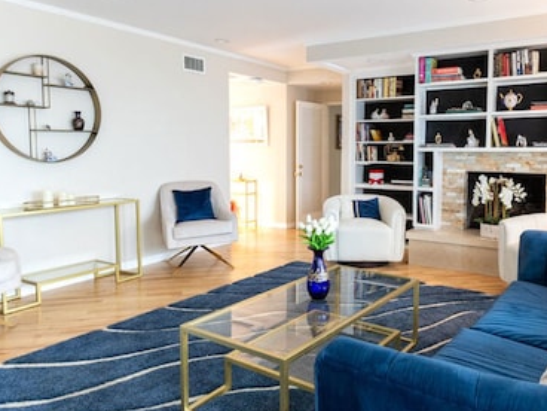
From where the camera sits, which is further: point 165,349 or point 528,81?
point 528,81

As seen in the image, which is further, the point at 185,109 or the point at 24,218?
the point at 185,109

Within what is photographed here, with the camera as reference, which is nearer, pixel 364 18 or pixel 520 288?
pixel 520 288

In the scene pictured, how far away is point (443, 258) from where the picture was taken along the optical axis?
4671 mm

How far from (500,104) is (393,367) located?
4286 mm

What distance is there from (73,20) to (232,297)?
2781 mm

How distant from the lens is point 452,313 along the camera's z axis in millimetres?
3386

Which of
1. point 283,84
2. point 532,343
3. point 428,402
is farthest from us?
point 283,84

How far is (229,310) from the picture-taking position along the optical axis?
2.47 meters

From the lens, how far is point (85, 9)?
4.14 meters

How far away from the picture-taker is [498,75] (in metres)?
4.50

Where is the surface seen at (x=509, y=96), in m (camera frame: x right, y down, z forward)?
(2.31, -1.07, 4.52)

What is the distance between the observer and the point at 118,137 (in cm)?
473

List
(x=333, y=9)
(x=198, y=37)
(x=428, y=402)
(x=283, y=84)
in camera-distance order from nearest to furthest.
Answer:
(x=428, y=402) < (x=333, y=9) < (x=198, y=37) < (x=283, y=84)

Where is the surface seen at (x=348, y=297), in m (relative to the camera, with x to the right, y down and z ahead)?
(0.44, 0.53, 2.77)

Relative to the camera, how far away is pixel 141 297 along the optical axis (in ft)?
13.0

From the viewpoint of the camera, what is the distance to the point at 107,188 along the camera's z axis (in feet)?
15.4

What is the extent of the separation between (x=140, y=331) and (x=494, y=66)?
12.9 ft

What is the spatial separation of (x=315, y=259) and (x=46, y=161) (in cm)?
269

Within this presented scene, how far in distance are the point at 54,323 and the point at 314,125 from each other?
4958mm

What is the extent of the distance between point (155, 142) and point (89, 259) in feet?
4.40

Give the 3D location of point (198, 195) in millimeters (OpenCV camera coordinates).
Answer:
(-766, -104, 5012)

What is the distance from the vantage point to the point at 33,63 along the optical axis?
4.04m
